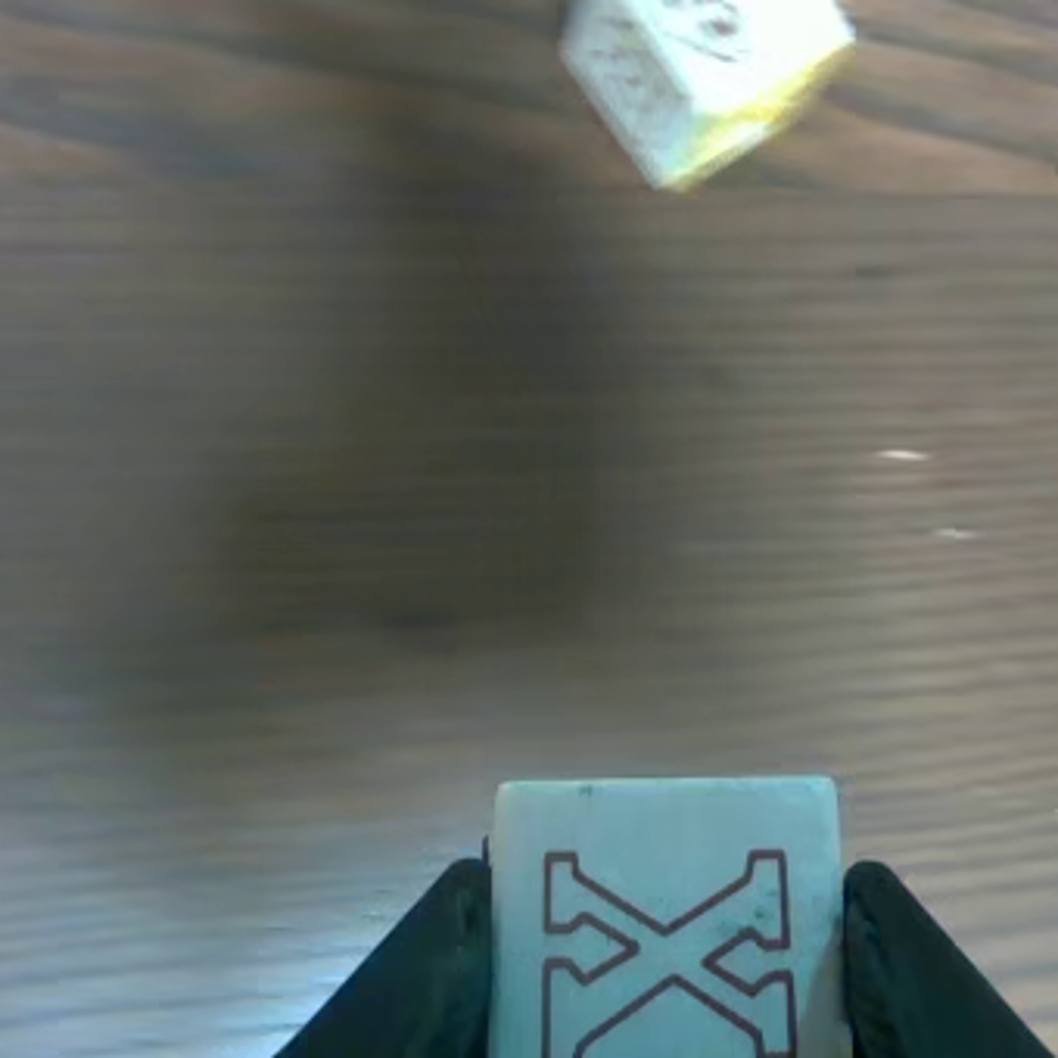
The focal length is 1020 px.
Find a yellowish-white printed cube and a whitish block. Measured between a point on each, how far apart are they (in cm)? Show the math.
Yellowish-white printed cube: pixel (701, 73), depth ≈ 15.6 cm
Whitish block: pixel (667, 882), depth ≈ 8.5 cm
Offset in the image plane ≈ 10.3 cm
Depth offset = 15.6 - 8.5 = 7.1 cm
Total distance = √(offset in the image plane² + depth offset²) = √(10.3² + 7.1²) = 12.5 cm
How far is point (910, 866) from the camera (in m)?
0.184
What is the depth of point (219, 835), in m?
0.154
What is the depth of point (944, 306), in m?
0.197
